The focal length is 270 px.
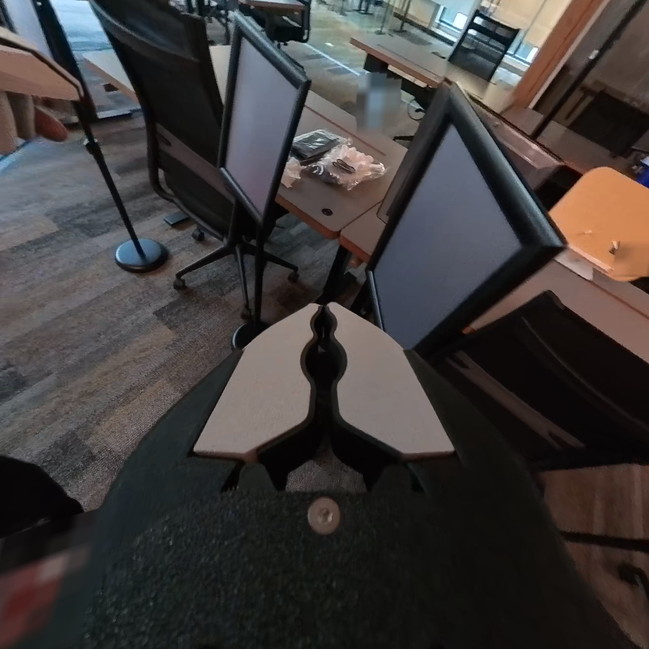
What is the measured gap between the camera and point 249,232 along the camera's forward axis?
1073 mm

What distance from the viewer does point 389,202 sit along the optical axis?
68.2cm

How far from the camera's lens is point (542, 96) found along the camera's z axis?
2.454 meters

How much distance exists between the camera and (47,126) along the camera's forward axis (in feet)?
0.615

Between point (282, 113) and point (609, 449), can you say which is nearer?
point (282, 113)

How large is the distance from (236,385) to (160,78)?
1.039 m

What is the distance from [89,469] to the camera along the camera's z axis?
0.959m

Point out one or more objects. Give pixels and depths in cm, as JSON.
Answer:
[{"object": "pole stand", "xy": [140, 253], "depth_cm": 144.6}]

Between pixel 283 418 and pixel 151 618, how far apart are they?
4.0 centimetres

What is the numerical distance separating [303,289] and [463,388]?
104.1 centimetres

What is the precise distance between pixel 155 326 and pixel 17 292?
61.7 centimetres

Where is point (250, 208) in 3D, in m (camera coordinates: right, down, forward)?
(-0.184, -0.288, 0.674)

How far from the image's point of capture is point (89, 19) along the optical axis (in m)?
2.885

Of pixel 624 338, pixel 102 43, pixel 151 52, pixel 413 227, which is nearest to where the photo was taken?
pixel 413 227

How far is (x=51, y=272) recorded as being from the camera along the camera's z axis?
1335 mm

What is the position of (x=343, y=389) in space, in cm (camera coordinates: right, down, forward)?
(0.6, 1.9, 8.1)

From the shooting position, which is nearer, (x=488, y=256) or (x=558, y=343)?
(x=488, y=256)

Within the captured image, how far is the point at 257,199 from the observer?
0.648m
